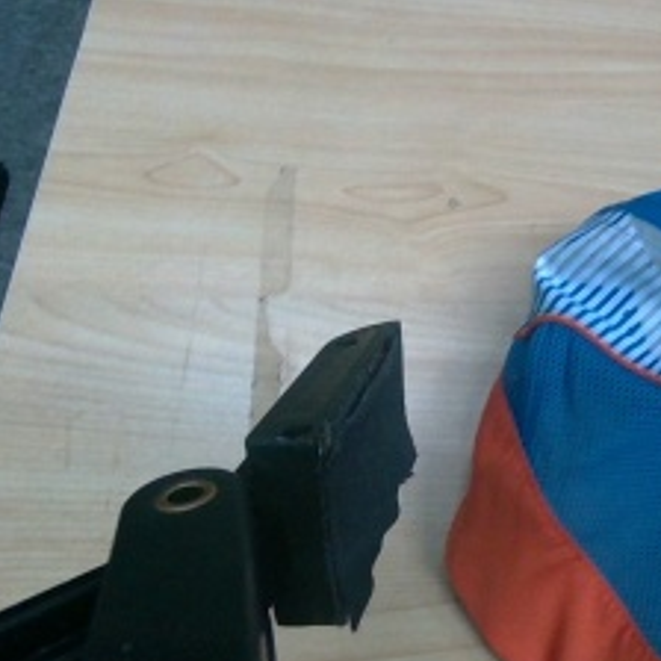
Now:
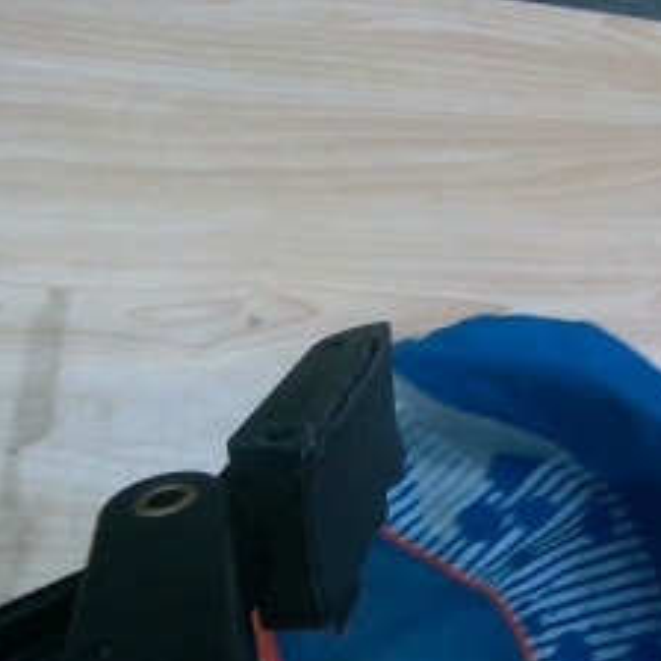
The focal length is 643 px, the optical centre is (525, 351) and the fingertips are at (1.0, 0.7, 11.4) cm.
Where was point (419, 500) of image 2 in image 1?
[646, 336]
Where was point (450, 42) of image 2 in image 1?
out of view
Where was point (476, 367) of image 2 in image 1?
out of view
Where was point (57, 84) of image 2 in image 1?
out of view
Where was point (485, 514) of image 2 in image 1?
out of view
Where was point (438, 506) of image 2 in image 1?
out of view
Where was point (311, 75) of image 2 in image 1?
out of view
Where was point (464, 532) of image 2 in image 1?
out of view
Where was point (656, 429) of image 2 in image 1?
out of view
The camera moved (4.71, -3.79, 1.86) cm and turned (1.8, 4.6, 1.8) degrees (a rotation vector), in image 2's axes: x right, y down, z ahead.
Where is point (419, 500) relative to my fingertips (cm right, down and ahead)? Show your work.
Match in image 1: (646, 336)
Lens distortion: small
With the camera's turn undone = (646, 336) rotated by (-1.8, -4.6, -1.8) degrees = (593, 353)
Shift in x = 593 - 419 = 174 px
Pixels from centre = 593 - 525 = 68 px
Depth = (focal length * move right - pixels from centre * move ahead) / shift = (643 * 4.71 - 68 * 1.86) / 174 = (3028.53 - 126.48) / 174 = 2902.05 / 174 = 16.7 cm
Right of the camera = (x - centre x) * depth / focal length = (419 - 525) * 16.7 / 643 = -2.8 cm
Down from the camera = (y - centre y) * depth / focal length = (500 - 351) * 16.7 / 643 = 3.9 cm
Offset = (right, down, depth) - fingertips = (-2.8, 3.9, 16.7) - (1.0, 0.7, 11.4) = (-3.8, 3.2, 5.3) cm
Between the fingers? no
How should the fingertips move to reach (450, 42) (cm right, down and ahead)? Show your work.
Match in image 1: out of view, so can't triangulate
Depth by eye ~ 32.2 cm
Right of the camera = (x - centre x) * depth / focal length = (450 - 525) * 32.2 / 643 = -3.8 cm
Down from the camera = (y - centre y) * depth / focal length = (42 - 351) * 32.2 / 643 = -15.5 cm
Offset = (right, down, depth) - fingertips = (-3.8, -15.5, 32.2) - (1.0, 0.7, 11.4) = (-4.8, -16.2, 20.8) cm
Between the fingers? no
